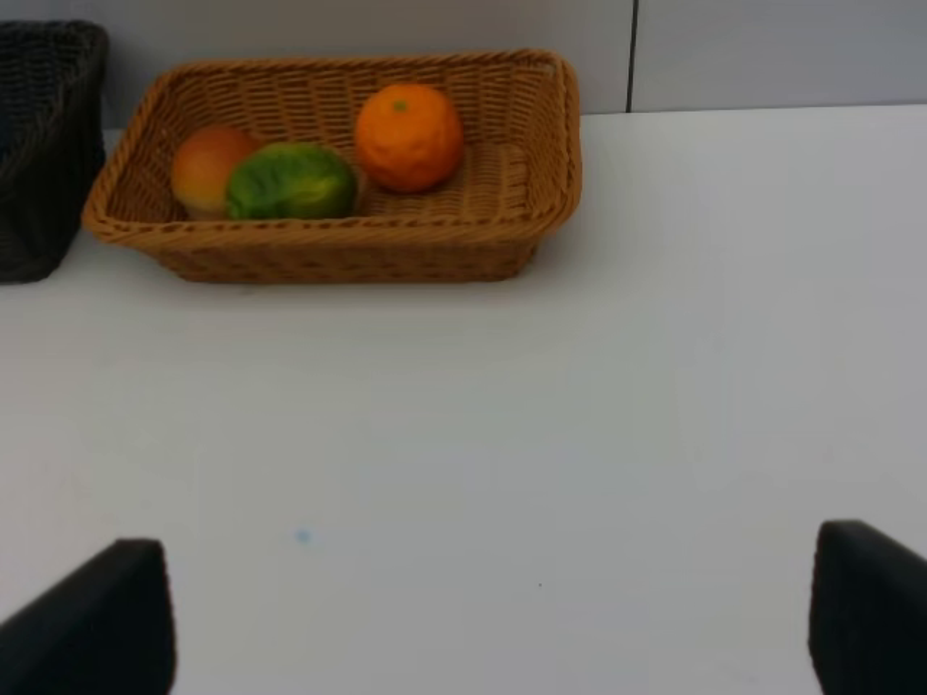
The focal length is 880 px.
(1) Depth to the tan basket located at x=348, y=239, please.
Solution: 49.4 centimeters
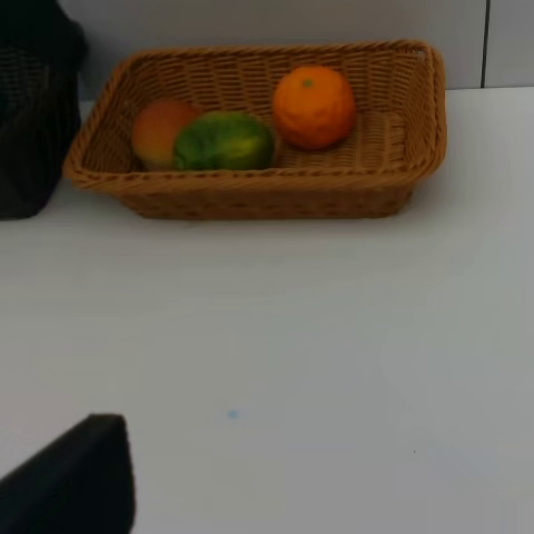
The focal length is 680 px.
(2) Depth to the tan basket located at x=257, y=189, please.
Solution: 49.7 centimeters
